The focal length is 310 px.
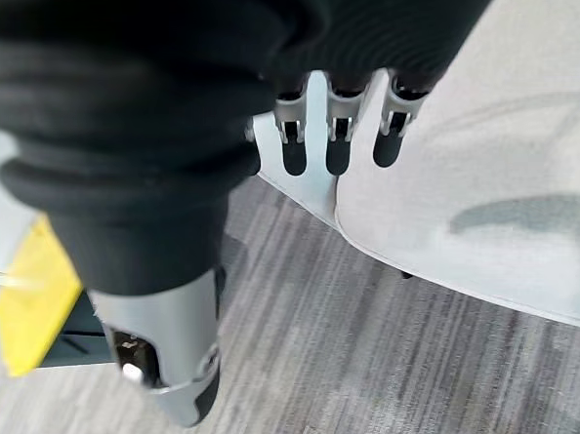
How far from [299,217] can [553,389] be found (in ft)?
2.004

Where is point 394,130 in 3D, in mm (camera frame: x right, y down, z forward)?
(47, -39, 143)

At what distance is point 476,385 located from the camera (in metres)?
0.527

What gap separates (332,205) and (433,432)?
18.25 inches

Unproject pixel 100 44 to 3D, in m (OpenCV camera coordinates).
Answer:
(-0.025, -0.023, 0.041)

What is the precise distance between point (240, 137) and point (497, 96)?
0.302 m

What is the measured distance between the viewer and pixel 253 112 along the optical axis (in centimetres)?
6.3

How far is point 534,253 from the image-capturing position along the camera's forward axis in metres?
0.240

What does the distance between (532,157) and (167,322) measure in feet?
0.960

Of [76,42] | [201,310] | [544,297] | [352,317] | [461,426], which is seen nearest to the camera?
[76,42]

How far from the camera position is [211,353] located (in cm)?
8.0

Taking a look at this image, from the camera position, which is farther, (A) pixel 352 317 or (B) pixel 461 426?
(A) pixel 352 317

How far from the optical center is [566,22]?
10.30 inches

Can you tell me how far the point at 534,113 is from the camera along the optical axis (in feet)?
0.849

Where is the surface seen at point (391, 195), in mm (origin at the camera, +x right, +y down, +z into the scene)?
(105, -22, 326)

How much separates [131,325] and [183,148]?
42 millimetres

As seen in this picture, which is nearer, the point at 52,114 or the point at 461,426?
the point at 52,114

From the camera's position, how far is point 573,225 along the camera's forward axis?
224 millimetres

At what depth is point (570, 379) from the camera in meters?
0.468

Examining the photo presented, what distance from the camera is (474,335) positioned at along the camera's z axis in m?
0.554

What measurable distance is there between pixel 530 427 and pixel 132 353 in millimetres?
645

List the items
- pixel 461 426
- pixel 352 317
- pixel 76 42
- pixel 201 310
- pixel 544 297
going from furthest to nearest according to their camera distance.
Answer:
pixel 352 317, pixel 461 426, pixel 544 297, pixel 201 310, pixel 76 42

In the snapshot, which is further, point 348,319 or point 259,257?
point 259,257
